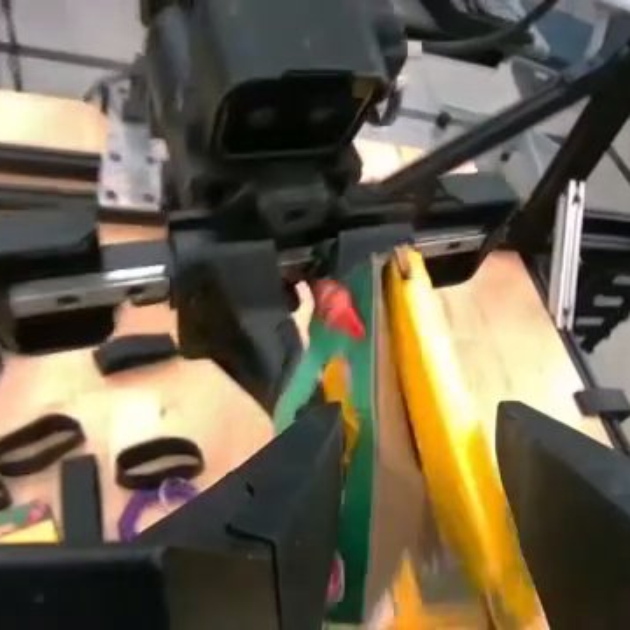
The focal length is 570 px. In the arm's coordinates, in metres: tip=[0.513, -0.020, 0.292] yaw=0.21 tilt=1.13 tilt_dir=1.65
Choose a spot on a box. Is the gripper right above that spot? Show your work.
Box: at (419, 385)
Where the gripper would land: (422, 419)
Error right in the picture ≈ -0.002 m
Error up in the picture ≈ 0.005 m
Picture right, in the arm's axes = (cos(yaw), sin(yaw)) = (cos(0.21), sin(0.21)) = (0.978, 0.208)
Picture up, in the arm's axes = (-sin(yaw), cos(yaw)) = (-0.208, 0.978)
Move = error right * picture right + error up * picture up = -0.002 * (0.978, 0.208) + 0.005 * (-0.208, 0.978) = (-0.003, 0.004) m
New position = tip + move = (0.513, -0.020) + (-0.003, 0.004) = (0.510, -0.016) m
Distance to move = sqrt((-0.003)^2 + 0.004^2) = 0.005 m
Lined up (within 0.02 m)? 0.005 < 0.02, so yes
